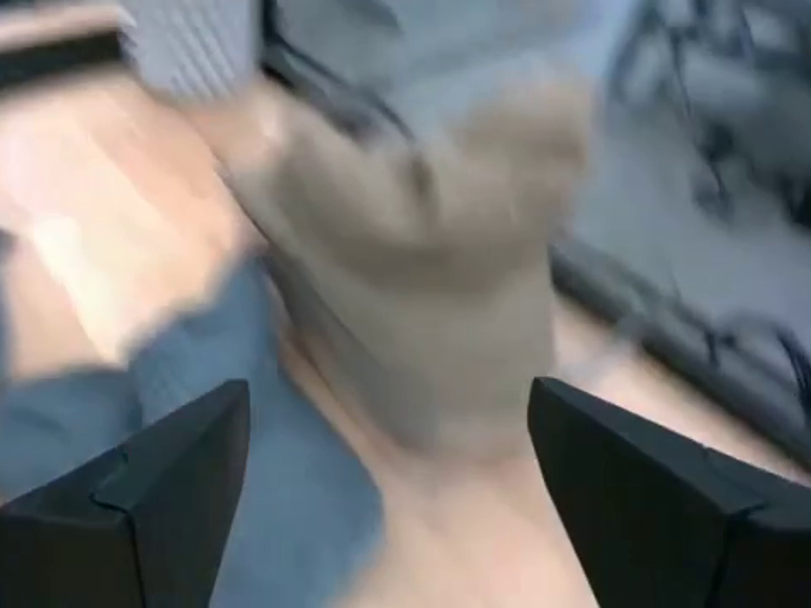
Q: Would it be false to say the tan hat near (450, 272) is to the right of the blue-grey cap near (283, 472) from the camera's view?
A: no
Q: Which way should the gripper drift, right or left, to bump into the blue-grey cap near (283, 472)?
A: left
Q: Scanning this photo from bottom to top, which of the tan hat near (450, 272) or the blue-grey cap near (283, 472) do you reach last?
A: the tan hat
